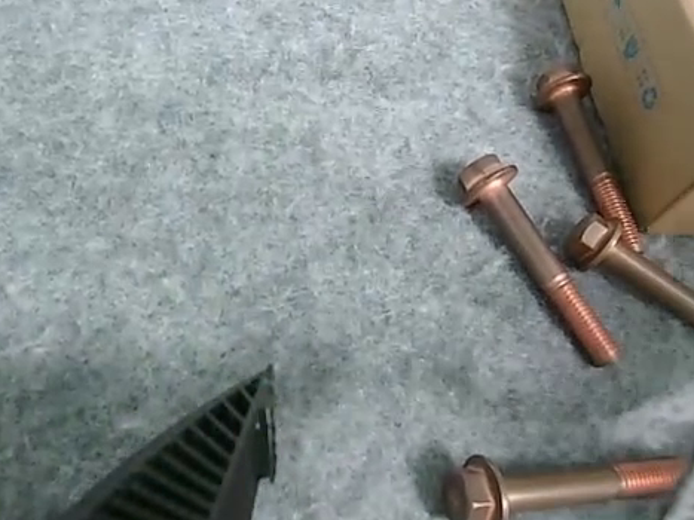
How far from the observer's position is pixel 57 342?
0.165 metres

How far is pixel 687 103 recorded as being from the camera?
21.3 centimetres

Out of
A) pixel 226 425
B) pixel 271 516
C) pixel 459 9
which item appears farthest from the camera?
pixel 459 9

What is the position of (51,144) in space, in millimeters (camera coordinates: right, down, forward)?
(-86, -34, 194)

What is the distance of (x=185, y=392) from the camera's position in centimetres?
16.7

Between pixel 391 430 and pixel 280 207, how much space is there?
7.3 cm

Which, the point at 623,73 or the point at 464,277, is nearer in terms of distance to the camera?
the point at 464,277

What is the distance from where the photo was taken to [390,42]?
0.817 ft

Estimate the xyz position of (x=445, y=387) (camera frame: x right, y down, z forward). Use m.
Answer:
(0.027, 0.035, 0.184)

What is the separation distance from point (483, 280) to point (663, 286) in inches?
2.16

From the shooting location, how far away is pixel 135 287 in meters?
0.177

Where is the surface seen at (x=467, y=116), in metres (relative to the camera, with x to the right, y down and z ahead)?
(0.042, -0.050, 0.238)

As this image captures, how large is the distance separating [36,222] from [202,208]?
0.149 ft

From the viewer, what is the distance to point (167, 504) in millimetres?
92

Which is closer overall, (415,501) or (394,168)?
(415,501)

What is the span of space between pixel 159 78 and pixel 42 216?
6.3 centimetres

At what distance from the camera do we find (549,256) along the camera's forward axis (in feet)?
0.669

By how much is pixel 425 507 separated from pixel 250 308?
0.225 feet

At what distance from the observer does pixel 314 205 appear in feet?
0.671

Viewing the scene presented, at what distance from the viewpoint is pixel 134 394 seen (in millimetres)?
163

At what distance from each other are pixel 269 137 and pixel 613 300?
11.9cm

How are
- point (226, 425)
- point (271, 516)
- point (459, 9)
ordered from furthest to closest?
point (459, 9)
point (271, 516)
point (226, 425)
